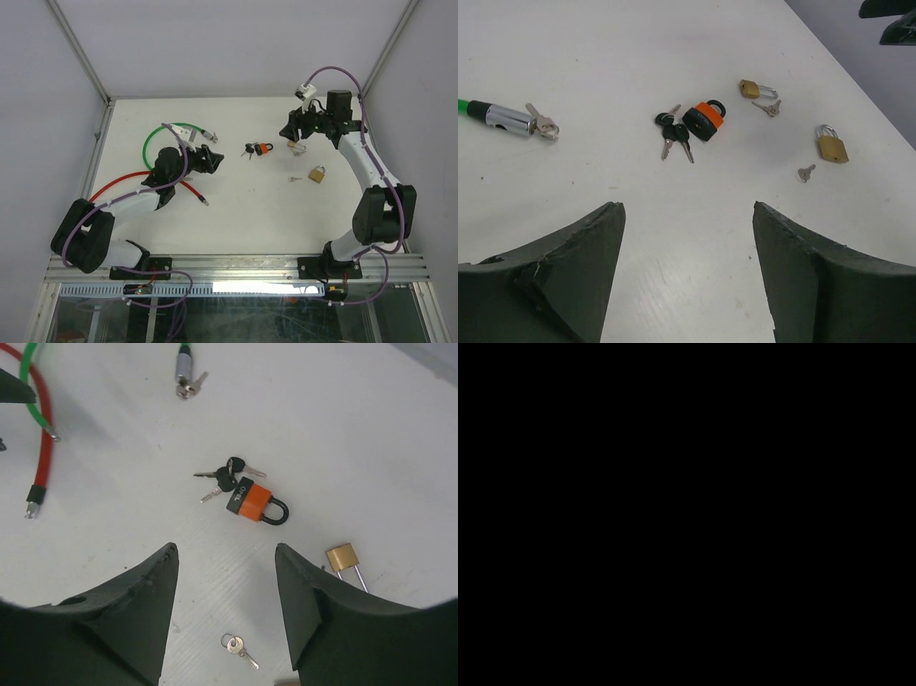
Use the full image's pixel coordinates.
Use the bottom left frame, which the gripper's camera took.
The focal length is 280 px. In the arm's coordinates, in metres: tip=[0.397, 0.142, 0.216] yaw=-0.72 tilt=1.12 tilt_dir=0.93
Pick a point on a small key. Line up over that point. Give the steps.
Small key: pixel (238, 646)
Where the gripper would land: (251, 567)
Offset right in the picture ~ -0.017 m
Offset up in the picture ~ -0.090 m
Picture right, in the arm's axes = (cos(yaw), sin(yaw)) = (cos(-0.72), sin(-0.72)) = (0.752, -0.659)
Picture up, in the arm's axes = (-sin(yaw), cos(yaw)) = (0.659, 0.752)
Move = offset right * picture right + offset up * picture up = -0.017 * (0.752, -0.659) + (-0.090) * (0.659, 0.752) = (-0.072, -0.056) m
Goal = tip + move = (0.397, 0.142) + (-0.072, -0.056) = (0.325, 0.086) m
Distance to move = sqrt((-0.072)**2 + (-0.056)**2) = 0.091 m
Lined up before moving (within 0.02 m)? 0.091 >= 0.02, so no
